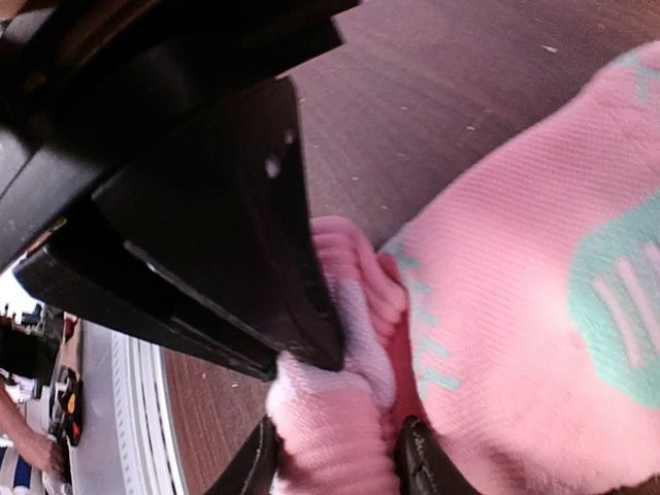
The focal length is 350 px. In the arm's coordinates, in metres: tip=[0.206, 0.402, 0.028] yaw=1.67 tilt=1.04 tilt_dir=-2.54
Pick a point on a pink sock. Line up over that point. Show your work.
Pink sock: at (528, 268)
Going straight down, the gripper lands at: (340, 432)
Error right in the image ~ 0.058 m
Error up in the image ~ 0.036 m
Image right, in the arm's axes = (cos(yaw), sin(yaw)) = (cos(1.67), sin(1.67)) = (-0.099, 0.995)
Image up, in the arm's axes = (-sin(yaw), cos(yaw)) = (-0.995, -0.099)
Move = error right * image right + error up * image up = 0.058 * (-0.099, 0.995) + 0.036 * (-0.995, -0.099) = (-0.042, 0.054) m
Goal = tip + move = (0.206, 0.402) + (-0.042, 0.054) = (0.164, 0.456) m
Distance to move = sqrt((-0.042)**2 + 0.054**2) = 0.068 m
Lined up before the move (within 0.02 m)? 0.068 >= 0.02, so no
